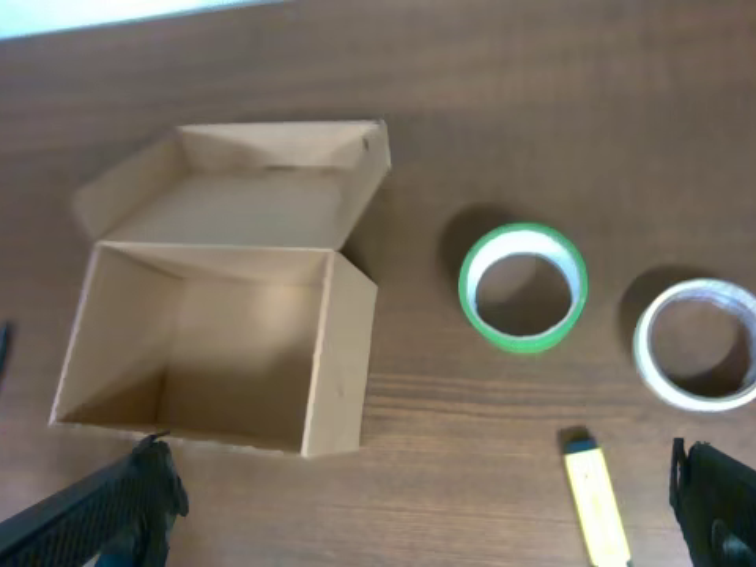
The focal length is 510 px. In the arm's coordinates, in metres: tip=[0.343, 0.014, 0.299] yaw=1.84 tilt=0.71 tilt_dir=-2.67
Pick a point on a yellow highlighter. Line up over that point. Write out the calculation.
Yellow highlighter: pixel (583, 454)
Where the gripper would land: (501, 432)
Offset right in the image: about 0.057 m
Offset up in the image: about -0.015 m
Image right, in the arm's axes = (cos(yaw), sin(yaw)) = (cos(1.84), sin(1.84)) = (-0.266, 0.964)
Image up, in the arm's axes = (-sin(yaw), cos(yaw)) = (-0.964, -0.266)
Move = offset right * image right + offset up * image up = 0.057 * (-0.266, 0.964) + (-0.015) * (-0.964, -0.266) = (-0.001, 0.059) m
Goal = tip + move = (0.343, 0.014) + (-0.001, 0.059) = (0.342, 0.073) m
Distance to move = sqrt((-0.001)^2 + 0.059^2) = 0.059 m
Lined up to begin with (within 0.02 m)? 0.059 >= 0.02, so no
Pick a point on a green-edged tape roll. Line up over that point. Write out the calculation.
Green-edged tape roll: pixel (523, 238)
Where the gripper would land: (501, 432)
Offset right in the image: about 0.022 m
Offset up in the image: about 0.140 m
Image right, in the arm's axes = (cos(yaw), sin(yaw)) = (cos(1.84), sin(1.84)) = (-0.266, 0.964)
Image up, in the arm's axes = (-sin(yaw), cos(yaw)) = (-0.964, -0.266)
Move = offset right * image right + offset up * image up = 0.022 * (-0.266, 0.964) + 0.140 * (-0.964, -0.266) = (-0.141, -0.016) m
Goal = tip + move = (0.343, 0.014) + (-0.141, -0.016) = (0.202, -0.002) m
Distance to move = sqrt((-0.141)^2 + (-0.016)^2) = 0.142 m
Lined up to begin with (within 0.02 m)? 0.142 >= 0.02, so no
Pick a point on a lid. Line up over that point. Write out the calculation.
Lid: pixel (230, 183)
Where the gripper would land: (501, 432)
Offset right in the image: about -0.228 m
Offset up in the image: about 0.207 m
Image right, in the arm's axes = (cos(yaw), sin(yaw)) = (cos(1.84), sin(1.84)) = (-0.266, 0.964)
Image up, in the arm's axes = (-sin(yaw), cos(yaw)) = (-0.964, -0.266)
Move = offset right * image right + offset up * image up = -0.228 * (-0.266, 0.964) + 0.207 * (-0.964, -0.266) = (-0.139, -0.275) m
Goal = tip + move = (0.343, 0.014) + (-0.139, -0.275) = (0.204, -0.261) m
Distance to move = sqrt((-0.139)^2 + (-0.275)^2) = 0.308 m
Lined up to begin with (within 0.02 m)? 0.308 >= 0.02, so no
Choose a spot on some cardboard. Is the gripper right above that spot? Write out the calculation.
Cardboard: pixel (222, 333)
Where the gripper would land: (501, 432)
Offset right in the image: about -0.241 m
Offset up in the image: about 0.081 m
Image right, in the arm's axes = (cos(yaw), sin(yaw)) = (cos(1.84), sin(1.84)) = (-0.266, 0.964)
Image up, in the arm's axes = (-sin(yaw), cos(yaw)) = (-0.964, -0.266)
Move = offset right * image right + offset up * image up = -0.241 * (-0.266, 0.964) + 0.081 * (-0.964, -0.266) = (-0.014, -0.254) m
Goal = tip + move = (0.343, 0.014) + (-0.014, -0.254) = (0.329, -0.240) m
Distance to move = sqrt((-0.014)^2 + (-0.254)^2) = 0.254 m
Lined up (within 0.02 m)? 0.254 >= 0.02, so no
